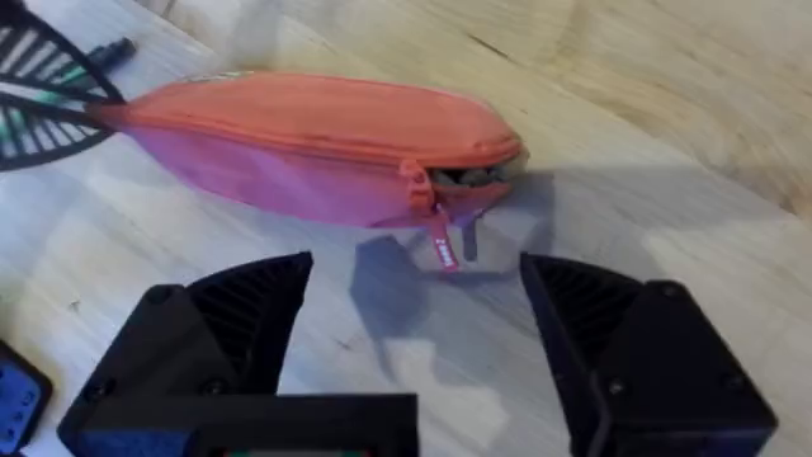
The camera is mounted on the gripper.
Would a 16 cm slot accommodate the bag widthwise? yes
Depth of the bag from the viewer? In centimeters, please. 20.8 cm
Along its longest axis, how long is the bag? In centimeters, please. 18.6 cm
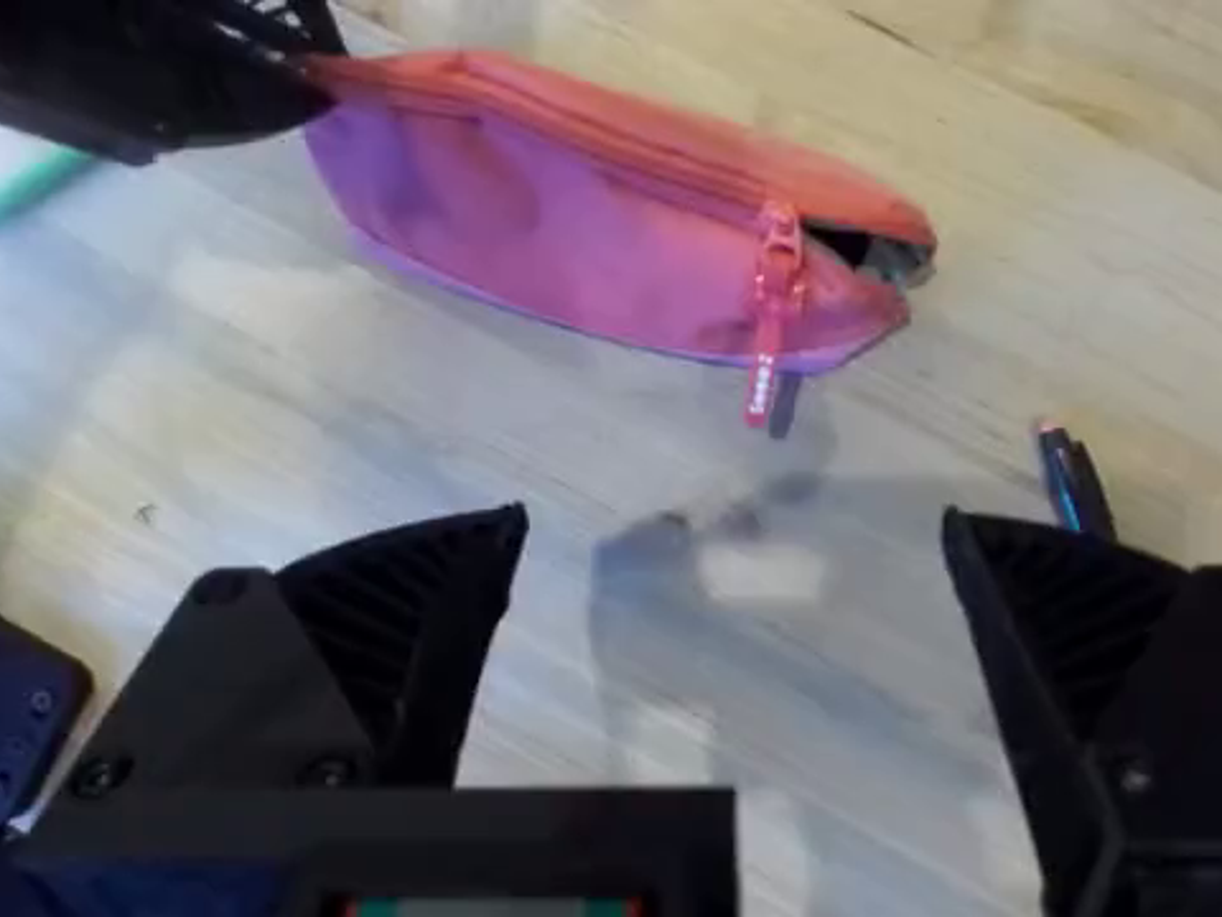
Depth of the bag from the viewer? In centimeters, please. 29.9 cm
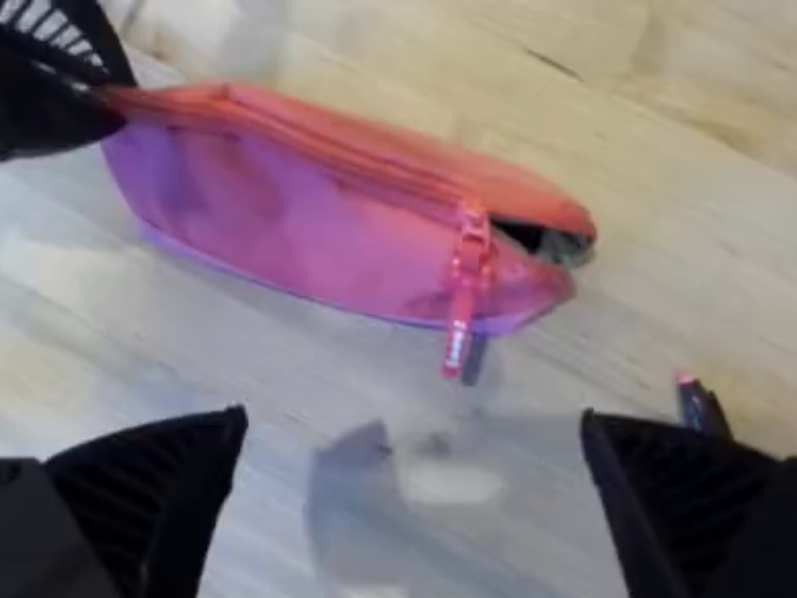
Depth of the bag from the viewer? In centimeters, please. 30.7 cm
